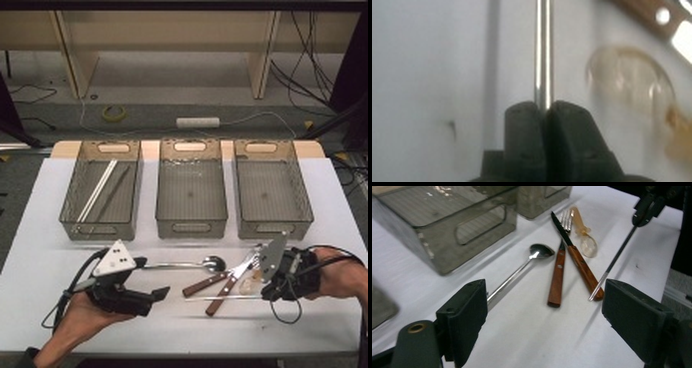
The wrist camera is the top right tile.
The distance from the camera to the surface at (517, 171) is 2.8 in.
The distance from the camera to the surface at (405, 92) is 6.5 in.
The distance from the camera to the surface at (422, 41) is 6.5 in.
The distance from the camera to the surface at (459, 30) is 6.6 in.
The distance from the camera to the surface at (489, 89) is 6.6 in.
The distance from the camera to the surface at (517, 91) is 6.6 in.
